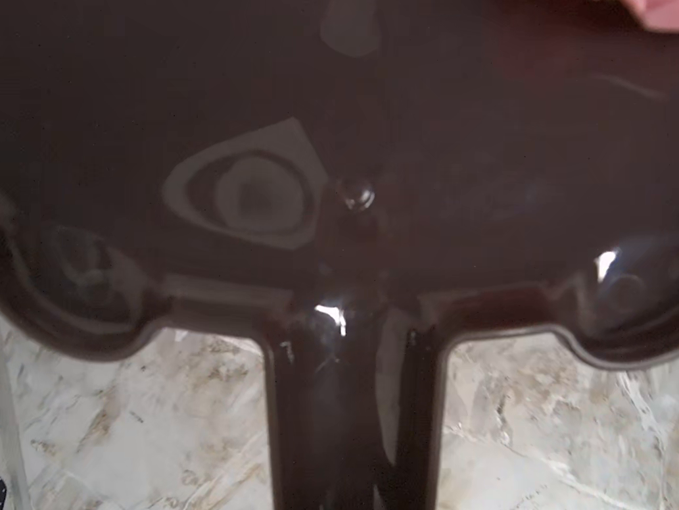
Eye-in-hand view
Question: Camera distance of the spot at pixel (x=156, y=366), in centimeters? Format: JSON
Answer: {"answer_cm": 40.6}

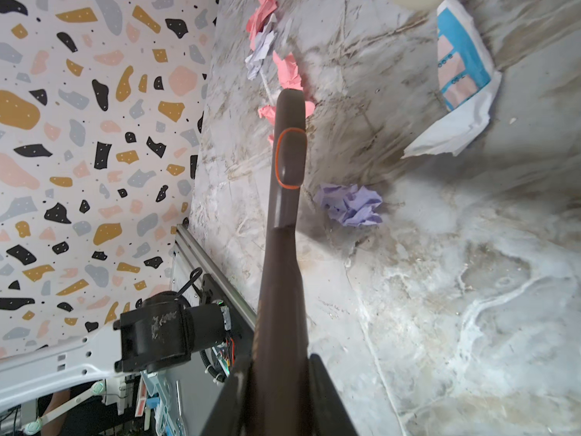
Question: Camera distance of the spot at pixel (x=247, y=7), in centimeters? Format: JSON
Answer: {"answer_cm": 41.2}

